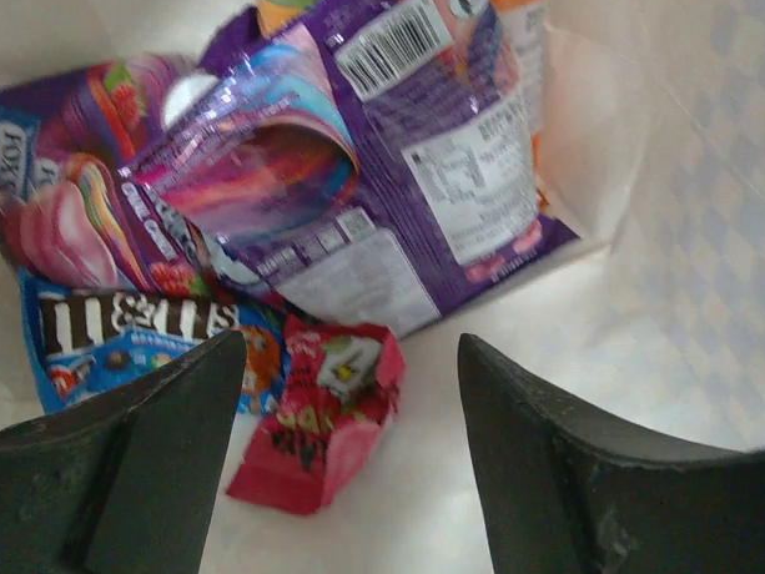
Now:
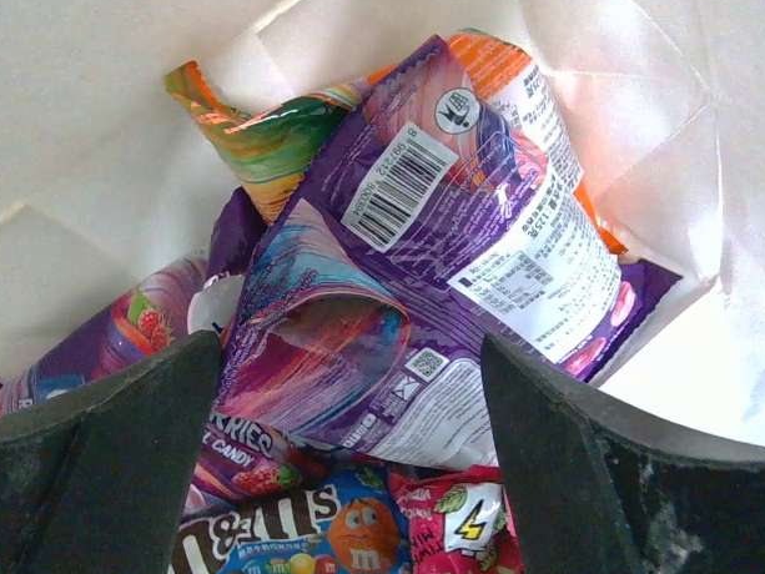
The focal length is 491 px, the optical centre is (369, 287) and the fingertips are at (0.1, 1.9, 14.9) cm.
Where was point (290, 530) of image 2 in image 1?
[186, 330]
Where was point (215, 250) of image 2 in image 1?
[211, 50]
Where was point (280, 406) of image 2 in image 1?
[216, 213]
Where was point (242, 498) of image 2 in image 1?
[152, 290]
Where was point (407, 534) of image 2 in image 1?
[285, 370]
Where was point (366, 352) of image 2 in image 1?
[309, 193]
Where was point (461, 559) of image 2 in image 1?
[326, 396]
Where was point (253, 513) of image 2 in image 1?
[159, 302]
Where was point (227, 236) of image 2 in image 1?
[227, 41]
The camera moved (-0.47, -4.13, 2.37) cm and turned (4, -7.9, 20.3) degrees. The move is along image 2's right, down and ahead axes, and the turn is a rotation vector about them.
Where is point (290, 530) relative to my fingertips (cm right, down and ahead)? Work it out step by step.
Match in image 1: (186, 330)
Lens distortion: small
With the camera's turn undone = (186, 330) rotated by (-4, 7.9, -20.3) degrees = (288, 410)
Shift in y = 410 - 530 = -120 px
Pixels from centre = 410 - 287 = 123 px
Depth = (focal length * move down - pixels from centre * move ahead) / shift = (491 * (-4.13) - 123 * 2.37) / (-120) = (-2027.83 - 291.51) / (-120) = -2319.34 / (-120) = 19.3 cm
Right of the camera = (x - centre x) * depth / focal length = (290 - 369) * 19.3 / 491 = -3.1 cm
Down from the camera = (y - centre y) * depth / focal length = (530 - 287) * 19.3 / 491 = 9.6 cm
From the fingertips = (right, down, depth) - fingertips = (-3.1, 9.6, 19.3) - (0.1, 1.9, 14.9) = (-3.2, 7.7, 4.4) cm
Between the fingers? no
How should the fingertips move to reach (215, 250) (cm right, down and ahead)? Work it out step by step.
Match in image 1: (211, 50)
Lens distortion: small
With the camera's turn undone = (211, 50) rotated by (-4, 7.9, -20.3) degrees = (224, 152)
Shift in y = 152 - 250 = -98 px
Pixels from centre = 152 - 287 = -135 px
Depth = (focal length * move down - pixels from centre * move ahead) / shift = (491 * (-4.13) - (-135) * 2.37) / (-98) = (-2027.83 - (-319.95)) / (-98) = -1707.88 / (-98) = 17.4 cm
Right of the camera = (x - centre x) * depth / focal length = (215 - 369) * 17.4 / 491 = -5.5 cm
Down from the camera = (y - centre y) * depth / focal length = (250 - 287) * 17.4 / 491 = -1.3 cm
From the fingertips = (right, down, depth) - fingertips = (-5.5, -1.3, 17.4) - (0.1, 1.9, 14.9) = (-5.6, -3.2, 2.5) cm
Between the fingers? no
